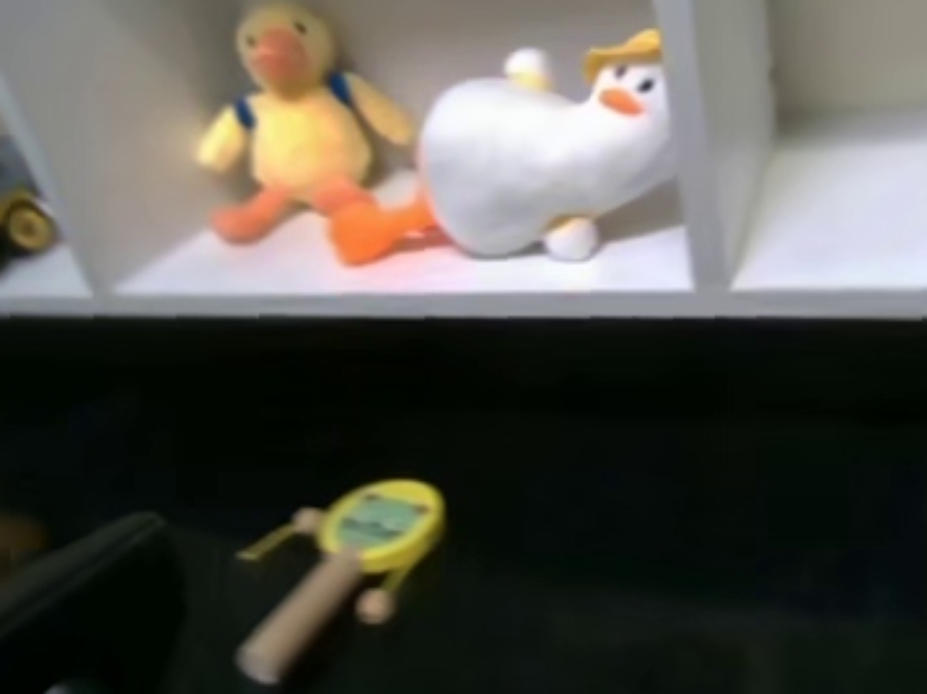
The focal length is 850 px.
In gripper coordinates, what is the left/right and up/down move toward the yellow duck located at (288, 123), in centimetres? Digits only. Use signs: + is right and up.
[-16.8, -7.1]
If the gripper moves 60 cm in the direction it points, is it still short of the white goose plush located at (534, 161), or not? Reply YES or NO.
NO
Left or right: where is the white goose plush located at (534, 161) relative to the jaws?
left
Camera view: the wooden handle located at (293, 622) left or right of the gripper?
left
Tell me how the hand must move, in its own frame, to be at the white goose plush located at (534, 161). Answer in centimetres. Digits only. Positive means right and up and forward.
[-2.6, -4.9, 25.3]
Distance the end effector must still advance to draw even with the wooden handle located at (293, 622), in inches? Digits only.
5.3
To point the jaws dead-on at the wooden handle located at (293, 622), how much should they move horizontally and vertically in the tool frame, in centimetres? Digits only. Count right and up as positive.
[-10.8, -18.2]
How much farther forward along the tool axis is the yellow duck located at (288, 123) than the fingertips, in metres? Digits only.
0.369
